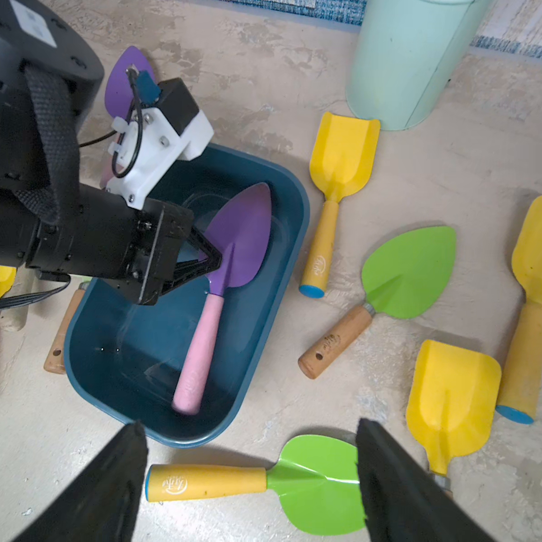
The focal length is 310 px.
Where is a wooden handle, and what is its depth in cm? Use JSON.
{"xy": [333, 343], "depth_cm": 28.0}
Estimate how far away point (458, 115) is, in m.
0.370
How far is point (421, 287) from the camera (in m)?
0.309
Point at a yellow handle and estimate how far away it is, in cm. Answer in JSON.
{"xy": [174, 482], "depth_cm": 25.7}
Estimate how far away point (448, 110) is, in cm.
37.4
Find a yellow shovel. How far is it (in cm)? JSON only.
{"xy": [345, 145], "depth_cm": 36.0}
